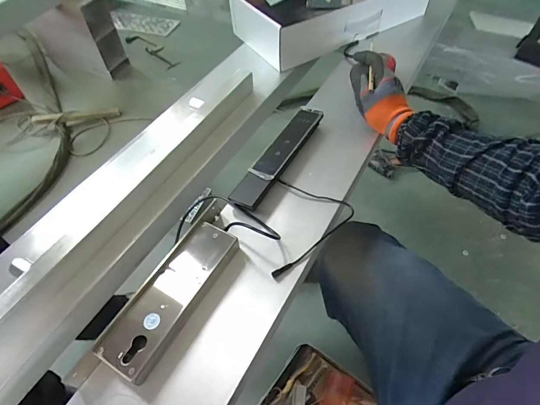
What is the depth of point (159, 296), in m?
0.41
